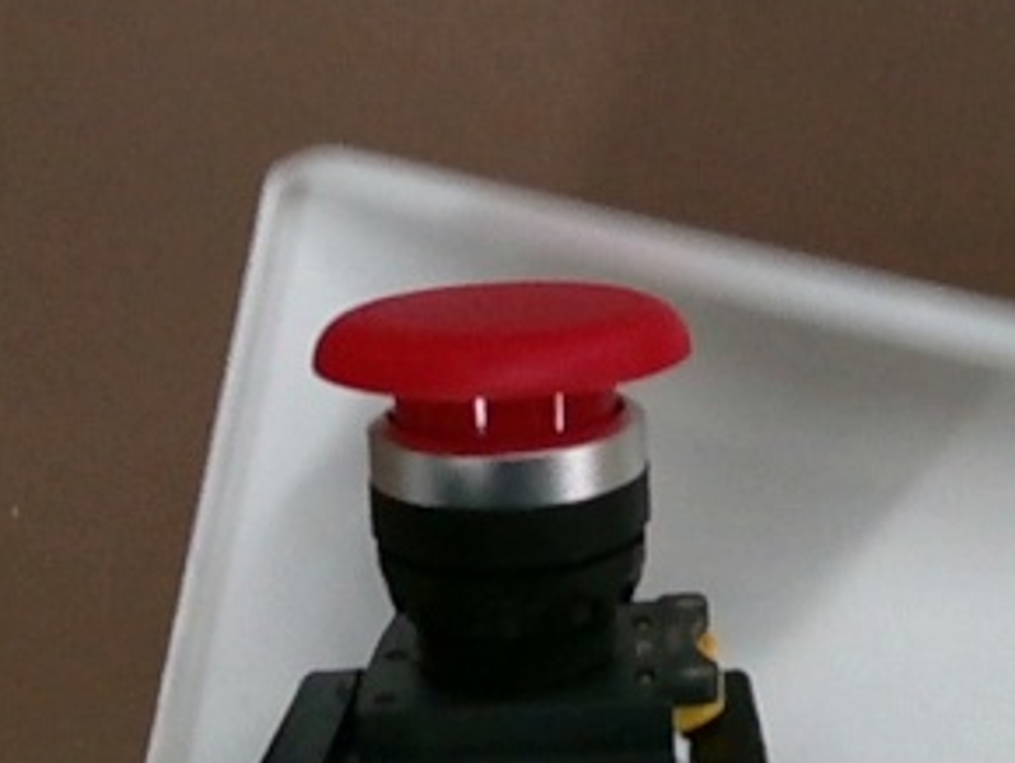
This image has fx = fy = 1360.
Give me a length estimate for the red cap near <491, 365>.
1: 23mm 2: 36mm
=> 2
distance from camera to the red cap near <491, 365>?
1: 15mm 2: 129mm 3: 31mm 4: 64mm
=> 2
